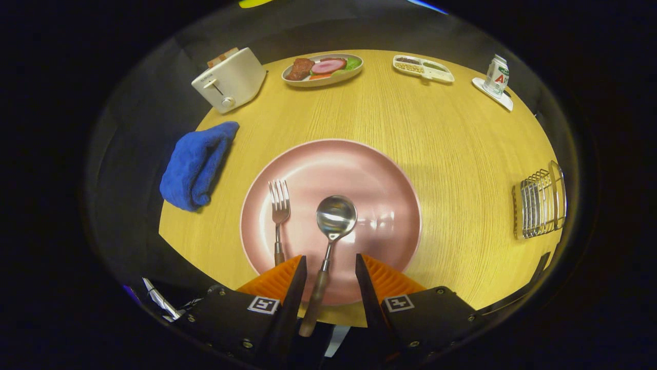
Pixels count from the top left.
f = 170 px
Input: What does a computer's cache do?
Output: It keeps frequently used data close at hand so that it can be accessed faster.
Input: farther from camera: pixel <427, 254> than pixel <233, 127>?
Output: no
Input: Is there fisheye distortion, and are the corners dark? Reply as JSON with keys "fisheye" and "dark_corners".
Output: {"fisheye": true, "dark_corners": true}
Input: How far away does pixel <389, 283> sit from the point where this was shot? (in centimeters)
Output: 9.0
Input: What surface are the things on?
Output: A light wood-grain tabletop
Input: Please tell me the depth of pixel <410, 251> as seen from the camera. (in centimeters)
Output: 13.5
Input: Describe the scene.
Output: A black and orange gripper reaches over a table, where a fork and a spoon lie on a round pink plate. Around it are a blue cloth, a white toaster, an oval dish of food, a divided white tray, a small white carton and a wire rack or basket. The view is circular, with black around it.
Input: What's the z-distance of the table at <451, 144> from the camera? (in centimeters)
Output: 19.1
